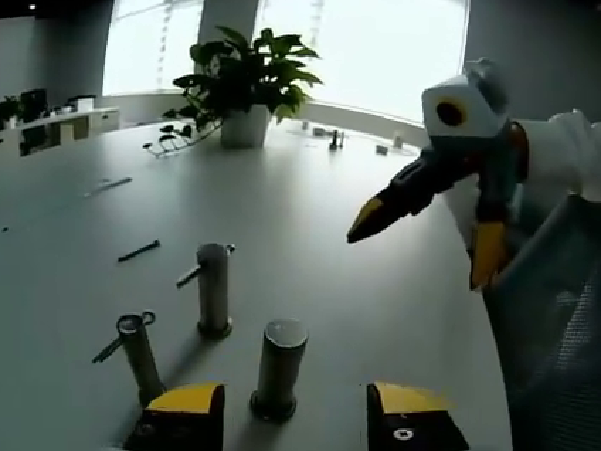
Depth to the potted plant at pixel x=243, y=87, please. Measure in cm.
72.7 cm

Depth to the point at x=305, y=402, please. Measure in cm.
15.9 cm

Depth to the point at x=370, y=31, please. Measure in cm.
201.7 cm

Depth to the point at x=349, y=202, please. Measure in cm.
51.2 cm

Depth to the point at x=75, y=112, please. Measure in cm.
251.3 cm

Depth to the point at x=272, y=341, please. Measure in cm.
12.1 cm

